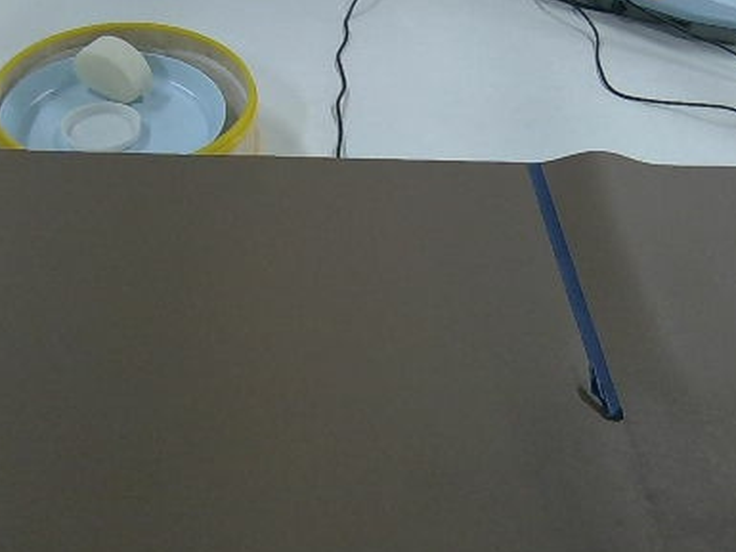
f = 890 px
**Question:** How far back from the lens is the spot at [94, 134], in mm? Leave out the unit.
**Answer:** 742

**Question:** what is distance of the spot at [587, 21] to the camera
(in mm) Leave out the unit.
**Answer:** 1002

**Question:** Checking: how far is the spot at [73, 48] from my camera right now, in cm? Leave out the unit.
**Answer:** 78.0

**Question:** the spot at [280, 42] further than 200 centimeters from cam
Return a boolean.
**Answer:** false

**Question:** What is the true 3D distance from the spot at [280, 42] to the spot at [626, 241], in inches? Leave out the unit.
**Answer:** 19.0

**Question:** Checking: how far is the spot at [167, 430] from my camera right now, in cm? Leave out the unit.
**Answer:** 46.0

